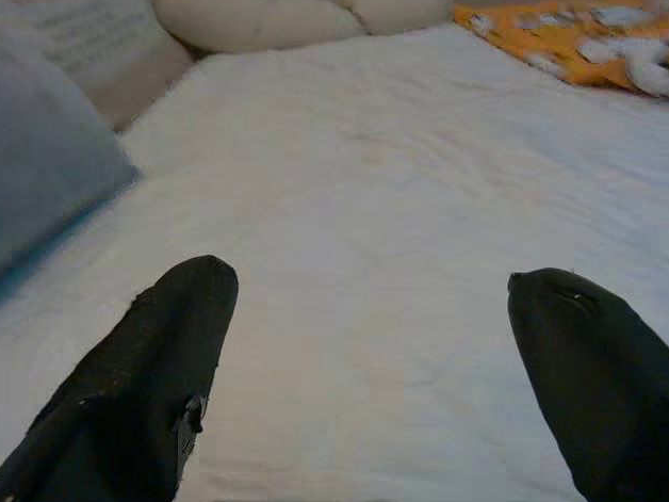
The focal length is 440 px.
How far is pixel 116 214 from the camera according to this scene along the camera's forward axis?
45.7cm

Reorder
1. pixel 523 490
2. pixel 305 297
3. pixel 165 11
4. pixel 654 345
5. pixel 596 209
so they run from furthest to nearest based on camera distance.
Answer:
pixel 165 11 > pixel 596 209 > pixel 305 297 > pixel 523 490 > pixel 654 345

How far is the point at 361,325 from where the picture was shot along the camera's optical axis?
1.032ft

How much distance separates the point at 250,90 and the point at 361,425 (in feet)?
2.377

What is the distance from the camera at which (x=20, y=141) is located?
39.6 cm

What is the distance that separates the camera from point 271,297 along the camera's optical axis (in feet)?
1.120

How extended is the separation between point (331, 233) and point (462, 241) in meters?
0.120

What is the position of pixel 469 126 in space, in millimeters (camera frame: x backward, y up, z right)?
(-607, 175, 189)

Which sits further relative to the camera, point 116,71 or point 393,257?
point 116,71

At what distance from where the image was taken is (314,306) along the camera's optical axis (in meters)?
0.333

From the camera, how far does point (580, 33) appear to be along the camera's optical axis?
90.3cm

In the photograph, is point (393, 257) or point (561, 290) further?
point (393, 257)

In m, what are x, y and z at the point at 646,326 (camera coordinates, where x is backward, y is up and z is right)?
(-0.070, -0.012, 0.051)

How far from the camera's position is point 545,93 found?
26.95 inches

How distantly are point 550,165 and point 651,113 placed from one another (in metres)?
0.218

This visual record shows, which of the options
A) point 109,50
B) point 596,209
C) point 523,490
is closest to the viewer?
point 523,490

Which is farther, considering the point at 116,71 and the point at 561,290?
the point at 116,71

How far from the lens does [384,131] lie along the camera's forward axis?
0.608 meters

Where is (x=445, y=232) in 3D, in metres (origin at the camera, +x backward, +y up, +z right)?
(-0.401, 0.016, 0.103)

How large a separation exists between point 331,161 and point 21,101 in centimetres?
31.9

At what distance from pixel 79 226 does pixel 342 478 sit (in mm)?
364

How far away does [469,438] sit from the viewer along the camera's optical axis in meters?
0.256

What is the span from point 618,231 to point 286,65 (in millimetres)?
776
